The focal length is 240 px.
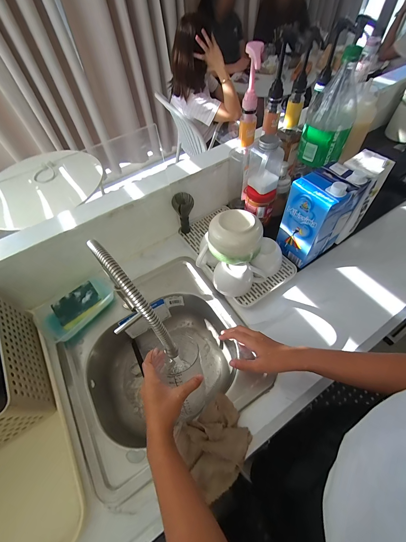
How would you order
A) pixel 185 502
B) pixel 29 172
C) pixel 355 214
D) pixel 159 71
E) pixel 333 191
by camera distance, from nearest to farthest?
pixel 185 502 → pixel 333 191 → pixel 355 214 → pixel 29 172 → pixel 159 71

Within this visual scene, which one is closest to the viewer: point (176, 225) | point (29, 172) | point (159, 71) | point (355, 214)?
point (355, 214)

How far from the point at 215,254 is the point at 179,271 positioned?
14.1cm

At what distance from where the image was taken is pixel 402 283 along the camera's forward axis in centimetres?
54.3

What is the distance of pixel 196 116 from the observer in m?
1.201

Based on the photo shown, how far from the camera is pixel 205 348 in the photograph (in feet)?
2.061

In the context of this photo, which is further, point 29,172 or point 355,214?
point 29,172

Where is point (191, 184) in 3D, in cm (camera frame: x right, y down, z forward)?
(-3.1, -22.2, 60.3)

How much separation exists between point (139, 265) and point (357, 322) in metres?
0.525

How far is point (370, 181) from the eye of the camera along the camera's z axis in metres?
0.459

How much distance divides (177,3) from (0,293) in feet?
5.955

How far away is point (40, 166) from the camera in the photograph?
1.130 meters

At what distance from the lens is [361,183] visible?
458mm

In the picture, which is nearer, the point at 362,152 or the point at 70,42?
the point at 362,152

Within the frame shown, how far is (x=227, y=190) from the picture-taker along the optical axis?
673 millimetres

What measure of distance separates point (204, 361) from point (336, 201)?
46.9 cm

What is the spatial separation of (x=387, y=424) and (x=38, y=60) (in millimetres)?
1938

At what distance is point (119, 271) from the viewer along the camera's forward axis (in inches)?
11.63

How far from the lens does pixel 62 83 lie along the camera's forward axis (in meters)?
1.372

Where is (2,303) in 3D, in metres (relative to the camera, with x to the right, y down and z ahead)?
(-0.395, 0.065, 0.464)

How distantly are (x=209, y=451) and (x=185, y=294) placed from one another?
1.017 ft

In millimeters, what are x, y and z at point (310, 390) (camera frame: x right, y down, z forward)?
(199, 221, 437)

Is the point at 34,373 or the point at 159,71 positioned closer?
the point at 34,373
